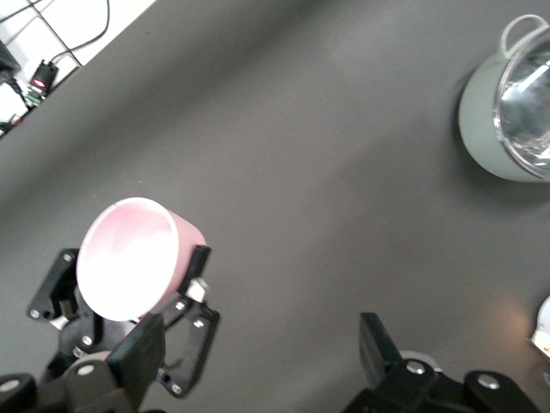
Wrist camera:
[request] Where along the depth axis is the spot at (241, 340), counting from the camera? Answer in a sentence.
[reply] The spot at (241, 340) appears at a camera distance of 71.7 centimetres.
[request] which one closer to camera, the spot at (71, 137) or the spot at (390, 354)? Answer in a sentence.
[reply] Depth-wise, of the spot at (71, 137) and the spot at (390, 354), the nearer is the spot at (390, 354).
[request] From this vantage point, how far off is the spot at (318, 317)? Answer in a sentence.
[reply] The distance from the camera to the spot at (318, 317) is 69.9 centimetres.
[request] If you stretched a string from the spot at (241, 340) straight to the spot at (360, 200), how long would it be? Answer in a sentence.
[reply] The distance separating the spot at (241, 340) and the spot at (360, 200) is roughly 39.0 centimetres.
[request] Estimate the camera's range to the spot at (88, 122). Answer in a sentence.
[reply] From where the picture was taken, the spot at (88, 122) is about 66.4 centimetres away.
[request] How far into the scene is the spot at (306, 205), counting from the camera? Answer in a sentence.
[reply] From the viewpoint of this photo, the spot at (306, 205) is 66.6 centimetres away.
